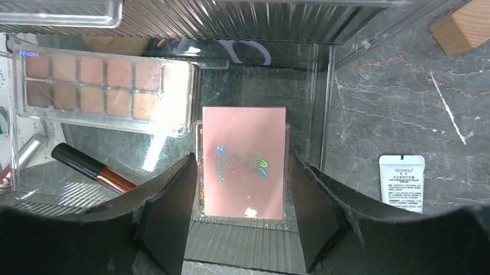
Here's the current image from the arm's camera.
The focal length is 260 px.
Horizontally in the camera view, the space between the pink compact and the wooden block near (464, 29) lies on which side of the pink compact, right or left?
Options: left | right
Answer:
right
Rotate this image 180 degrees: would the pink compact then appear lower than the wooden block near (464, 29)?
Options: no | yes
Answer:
no
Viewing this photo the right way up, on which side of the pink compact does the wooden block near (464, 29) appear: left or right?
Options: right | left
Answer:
right
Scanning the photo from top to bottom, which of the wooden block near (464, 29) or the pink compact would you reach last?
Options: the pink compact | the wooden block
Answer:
the pink compact
